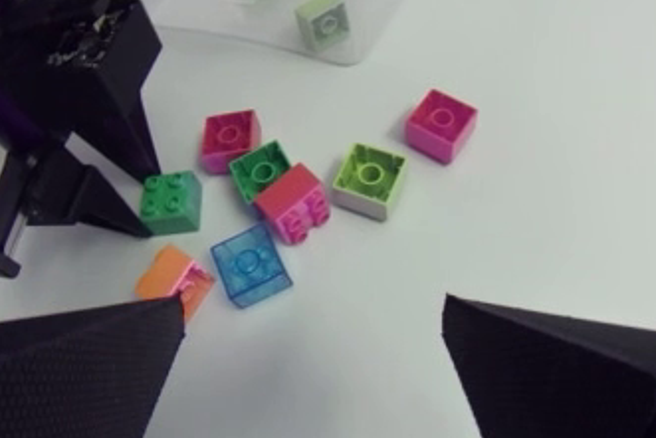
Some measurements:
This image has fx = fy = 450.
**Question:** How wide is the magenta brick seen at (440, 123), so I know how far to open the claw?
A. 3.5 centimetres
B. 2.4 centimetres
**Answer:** A. 3.5 centimetres

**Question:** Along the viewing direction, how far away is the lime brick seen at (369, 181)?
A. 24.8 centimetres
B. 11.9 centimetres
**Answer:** A. 24.8 centimetres

